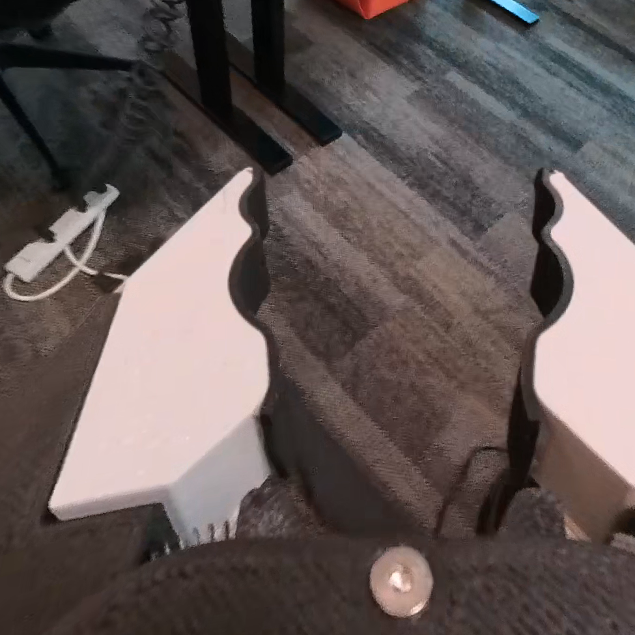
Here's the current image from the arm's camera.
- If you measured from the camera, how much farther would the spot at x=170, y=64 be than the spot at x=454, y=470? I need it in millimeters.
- about 456 mm
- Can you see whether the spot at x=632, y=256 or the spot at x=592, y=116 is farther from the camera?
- the spot at x=592, y=116
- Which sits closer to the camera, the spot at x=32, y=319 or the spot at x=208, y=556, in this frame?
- the spot at x=208, y=556
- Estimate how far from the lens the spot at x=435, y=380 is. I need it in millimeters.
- about 1146 mm
